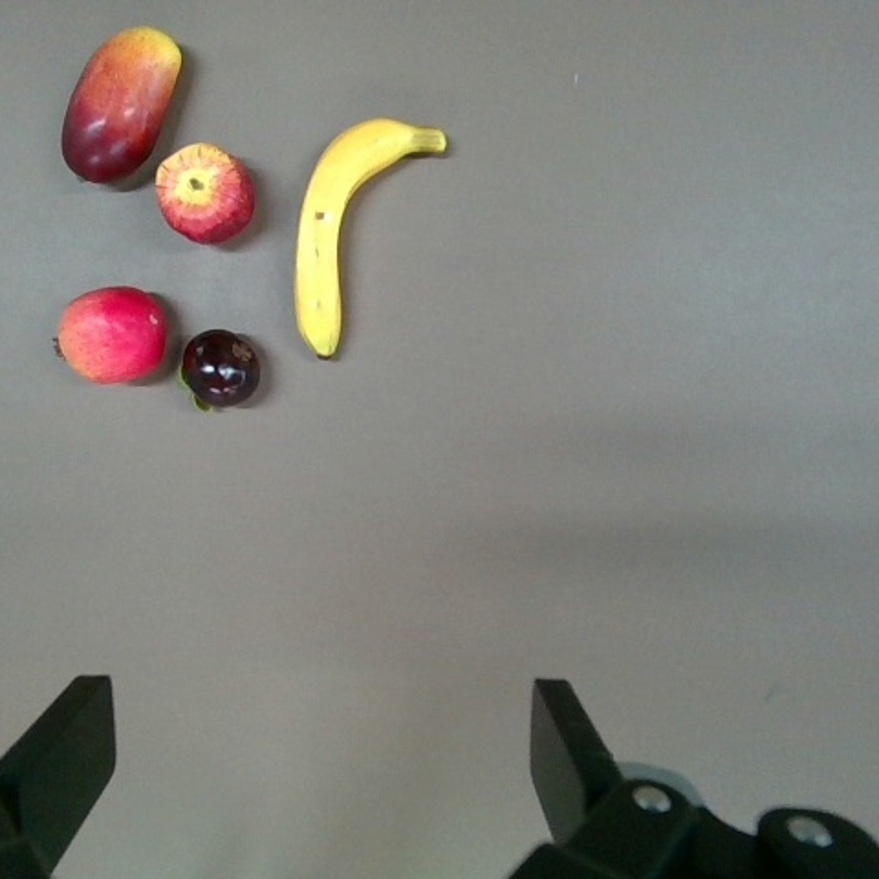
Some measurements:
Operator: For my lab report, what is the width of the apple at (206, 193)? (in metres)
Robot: About 0.069 metres, judging by the image.
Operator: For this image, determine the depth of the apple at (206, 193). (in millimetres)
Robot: The apple at (206, 193) sits about 506 millimetres away.
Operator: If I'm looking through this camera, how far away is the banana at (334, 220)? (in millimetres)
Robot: Depth: 529 millimetres.
